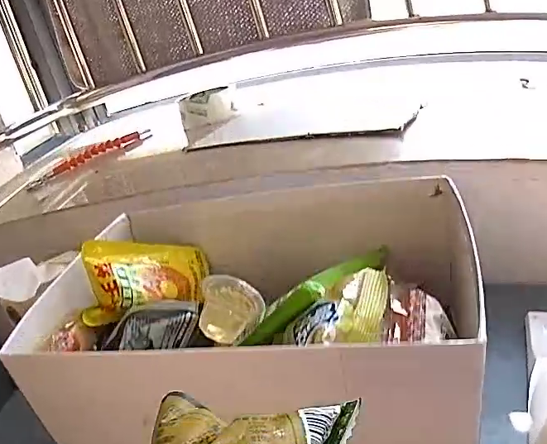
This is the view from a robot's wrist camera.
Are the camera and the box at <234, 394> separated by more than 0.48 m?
No

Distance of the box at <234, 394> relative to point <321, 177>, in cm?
25.6 cm

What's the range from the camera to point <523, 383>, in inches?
12.7 in

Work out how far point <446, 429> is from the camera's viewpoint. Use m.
0.224 m

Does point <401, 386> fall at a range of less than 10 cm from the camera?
No

